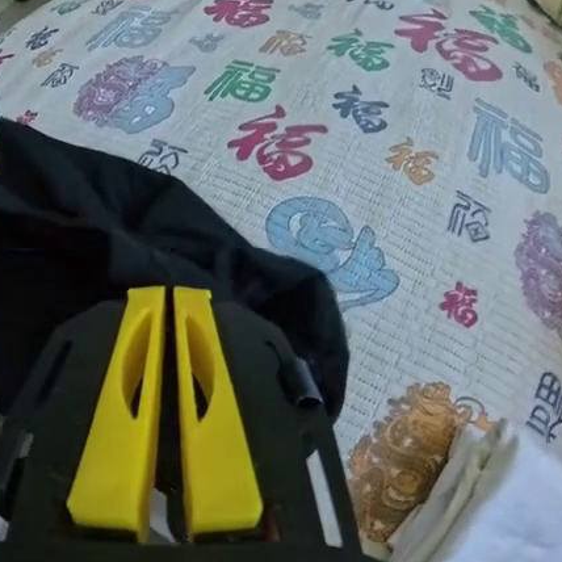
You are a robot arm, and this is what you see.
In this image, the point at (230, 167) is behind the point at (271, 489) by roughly 384 millimetres.
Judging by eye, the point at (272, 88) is 508 millimetres from the camera.
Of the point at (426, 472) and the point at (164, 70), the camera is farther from the point at (164, 70).
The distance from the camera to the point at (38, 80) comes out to 523 millimetres.
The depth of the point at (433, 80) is 538 millimetres.
